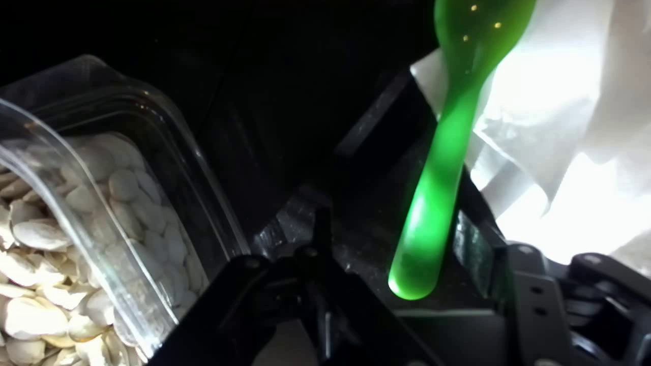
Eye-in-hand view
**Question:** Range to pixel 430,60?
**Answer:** About 141 millimeters.

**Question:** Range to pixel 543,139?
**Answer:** About 150 millimeters.

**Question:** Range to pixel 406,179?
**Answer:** About 160 millimeters.

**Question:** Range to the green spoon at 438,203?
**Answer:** About 154 millimeters.

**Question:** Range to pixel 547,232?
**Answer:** About 166 millimeters.

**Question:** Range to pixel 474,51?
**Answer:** About 127 millimeters.

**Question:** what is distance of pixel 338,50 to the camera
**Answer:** About 142 millimeters.

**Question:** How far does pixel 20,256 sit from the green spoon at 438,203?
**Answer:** About 157 millimeters.

